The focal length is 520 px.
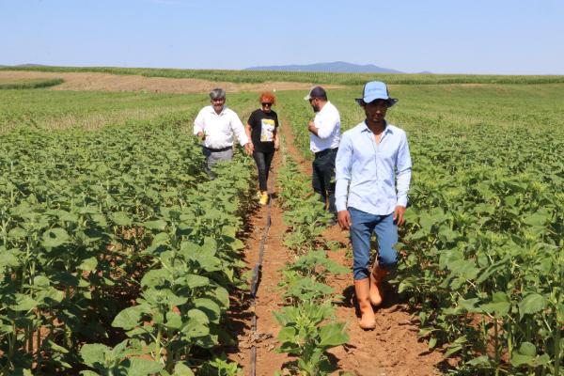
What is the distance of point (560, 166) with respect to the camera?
288 inches

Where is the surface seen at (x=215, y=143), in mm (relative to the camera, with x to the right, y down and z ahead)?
(-1056, -712, 8344)

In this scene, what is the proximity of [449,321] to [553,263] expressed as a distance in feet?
5.02

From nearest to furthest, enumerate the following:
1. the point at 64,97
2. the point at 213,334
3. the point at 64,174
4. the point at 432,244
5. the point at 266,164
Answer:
the point at 213,334 → the point at 432,244 → the point at 64,174 → the point at 266,164 → the point at 64,97

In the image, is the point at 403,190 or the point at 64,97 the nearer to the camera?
the point at 403,190

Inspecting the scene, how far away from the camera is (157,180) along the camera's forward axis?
7.13 metres

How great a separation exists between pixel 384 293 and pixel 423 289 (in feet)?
2.45

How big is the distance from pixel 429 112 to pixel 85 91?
47.7 meters

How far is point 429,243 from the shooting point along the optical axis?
524cm

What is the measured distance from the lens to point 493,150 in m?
10.4

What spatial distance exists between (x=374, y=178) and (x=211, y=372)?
83.6 inches

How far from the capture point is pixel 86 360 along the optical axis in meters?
2.53

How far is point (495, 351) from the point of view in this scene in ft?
11.7

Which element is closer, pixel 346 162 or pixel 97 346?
pixel 97 346

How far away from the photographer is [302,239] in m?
6.70

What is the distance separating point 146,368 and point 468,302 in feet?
6.82

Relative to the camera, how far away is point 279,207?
385 inches

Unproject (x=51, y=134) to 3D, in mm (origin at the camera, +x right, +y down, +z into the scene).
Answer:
(-6105, -1405, 13852)

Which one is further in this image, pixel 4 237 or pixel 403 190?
pixel 403 190

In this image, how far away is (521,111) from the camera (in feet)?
124

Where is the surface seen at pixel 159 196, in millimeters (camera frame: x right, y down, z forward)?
(-1439, 105, 6141)

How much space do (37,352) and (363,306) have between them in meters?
2.70

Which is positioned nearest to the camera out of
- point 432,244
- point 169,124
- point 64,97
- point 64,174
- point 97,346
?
point 97,346
